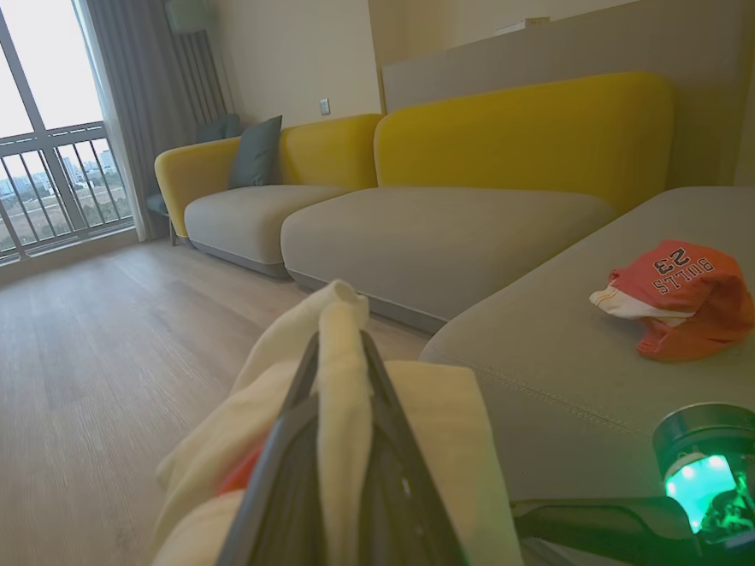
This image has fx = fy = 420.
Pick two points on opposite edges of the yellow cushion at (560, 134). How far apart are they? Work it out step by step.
True size: about 111.2 cm
Edges: (387, 115), (669, 146)
Apparent size = sqrt((669 - 387)^2 + (146 - 115)^2) = 284 px
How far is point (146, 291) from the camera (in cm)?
219.4
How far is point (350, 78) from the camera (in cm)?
239.6
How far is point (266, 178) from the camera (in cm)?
253.2
